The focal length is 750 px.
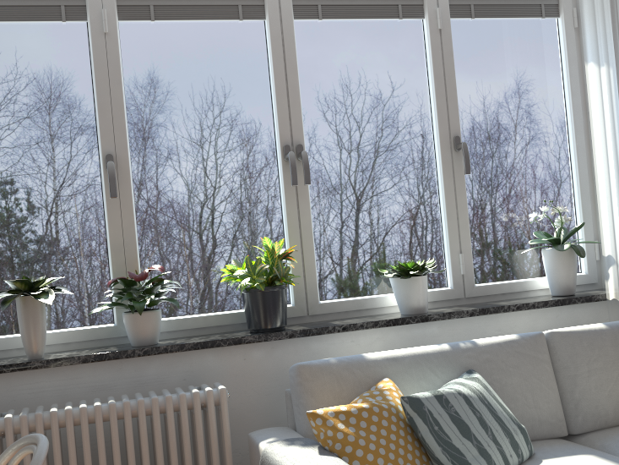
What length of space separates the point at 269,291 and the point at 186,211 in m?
0.52

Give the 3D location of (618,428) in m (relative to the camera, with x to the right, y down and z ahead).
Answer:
(1.19, 0.75, 2.92)

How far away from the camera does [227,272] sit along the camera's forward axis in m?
3.09

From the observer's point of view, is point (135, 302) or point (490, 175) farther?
point (490, 175)

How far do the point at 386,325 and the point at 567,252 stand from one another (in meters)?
0.97

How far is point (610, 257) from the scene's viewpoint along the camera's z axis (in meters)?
3.40

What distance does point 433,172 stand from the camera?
11.5 ft

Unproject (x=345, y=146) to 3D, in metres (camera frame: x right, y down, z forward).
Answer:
(0.16, -0.38, 3.39)

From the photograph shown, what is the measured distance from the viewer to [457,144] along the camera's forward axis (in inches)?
138

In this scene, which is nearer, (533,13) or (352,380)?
(352,380)

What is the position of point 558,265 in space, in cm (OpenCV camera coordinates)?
(113, 15, 345)

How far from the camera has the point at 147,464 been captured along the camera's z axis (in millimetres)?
2589

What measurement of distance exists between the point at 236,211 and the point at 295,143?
0.40m

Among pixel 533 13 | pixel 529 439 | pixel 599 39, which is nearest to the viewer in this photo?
pixel 529 439

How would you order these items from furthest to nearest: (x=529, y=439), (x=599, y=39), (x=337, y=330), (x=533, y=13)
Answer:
(x=533, y=13)
(x=599, y=39)
(x=337, y=330)
(x=529, y=439)

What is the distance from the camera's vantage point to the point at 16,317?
293cm

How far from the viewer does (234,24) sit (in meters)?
3.26

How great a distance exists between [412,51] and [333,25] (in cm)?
39

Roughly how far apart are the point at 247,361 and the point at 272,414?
0.24 m

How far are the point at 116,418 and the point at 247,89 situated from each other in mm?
1505

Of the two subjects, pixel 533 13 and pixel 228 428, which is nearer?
pixel 228 428

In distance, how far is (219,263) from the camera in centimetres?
319

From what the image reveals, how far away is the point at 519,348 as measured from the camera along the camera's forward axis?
292 cm
